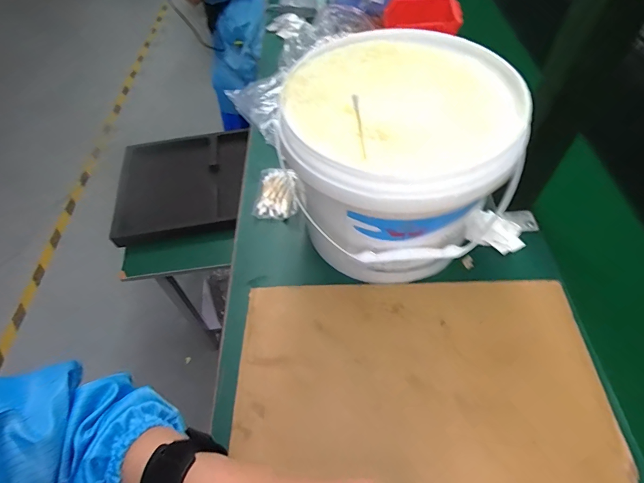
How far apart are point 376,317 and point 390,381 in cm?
6.8

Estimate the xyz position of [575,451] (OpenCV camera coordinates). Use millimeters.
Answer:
(221, 182, 328)

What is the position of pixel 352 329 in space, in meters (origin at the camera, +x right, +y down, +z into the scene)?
(0.033, 0.095, 0.406)

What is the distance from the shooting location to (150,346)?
3.848 ft

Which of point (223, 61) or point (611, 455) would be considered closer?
point (611, 455)

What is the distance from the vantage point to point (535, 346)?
383 mm

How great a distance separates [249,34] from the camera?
1.18 metres

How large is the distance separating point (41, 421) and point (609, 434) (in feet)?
1.50

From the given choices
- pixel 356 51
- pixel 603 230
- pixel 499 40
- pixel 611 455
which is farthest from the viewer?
pixel 499 40

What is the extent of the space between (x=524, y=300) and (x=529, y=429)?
0.13 metres

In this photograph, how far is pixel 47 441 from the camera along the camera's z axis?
0.26 meters

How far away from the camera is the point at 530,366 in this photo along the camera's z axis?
372 millimetres

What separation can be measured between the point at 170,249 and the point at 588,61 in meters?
0.75

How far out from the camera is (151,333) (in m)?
1.18

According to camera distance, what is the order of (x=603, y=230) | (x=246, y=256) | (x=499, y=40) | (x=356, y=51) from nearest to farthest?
(x=356, y=51) → (x=246, y=256) → (x=603, y=230) → (x=499, y=40)

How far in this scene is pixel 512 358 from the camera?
14.90 inches

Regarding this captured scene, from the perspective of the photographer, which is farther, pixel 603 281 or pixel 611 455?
pixel 603 281

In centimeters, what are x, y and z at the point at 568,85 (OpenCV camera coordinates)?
(22.6, -14.3, 34.6)

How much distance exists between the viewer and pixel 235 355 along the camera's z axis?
40.0 cm

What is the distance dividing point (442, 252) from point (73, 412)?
1.099 feet

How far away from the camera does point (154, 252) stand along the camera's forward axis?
797 millimetres

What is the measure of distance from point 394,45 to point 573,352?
14.60 inches
